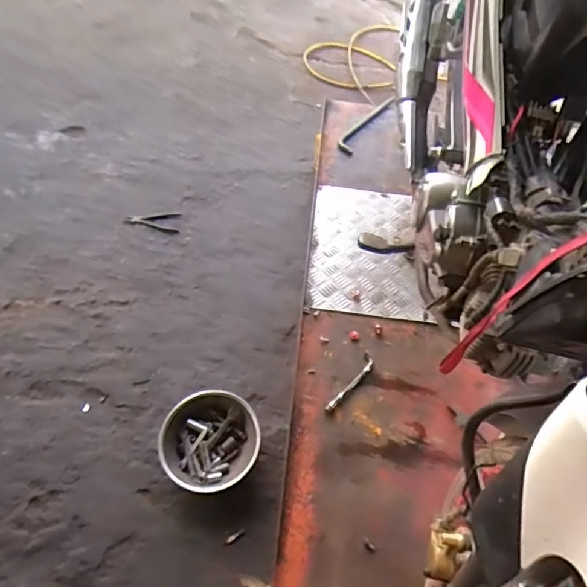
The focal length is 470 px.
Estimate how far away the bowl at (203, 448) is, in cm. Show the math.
Endpoints: (209, 389), (209, 494)
Actual size ≈ 29.7 cm
Size in the image = 494 - 389 = 105 px
Distance = focal length * actual size / size in the image = 470 * 29.7 / 105 = 132.9 cm
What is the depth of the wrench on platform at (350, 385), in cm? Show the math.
Endpoints: (371, 357), (328, 414)
Actual size ≈ 15.6 cm
Size in the image = sqrt((371 - 328)^2 + (414 - 357)^2) = 71 px
Distance = focal length * actual size / size in the image = 470 * 15.6 / 71 = 103.3 cm
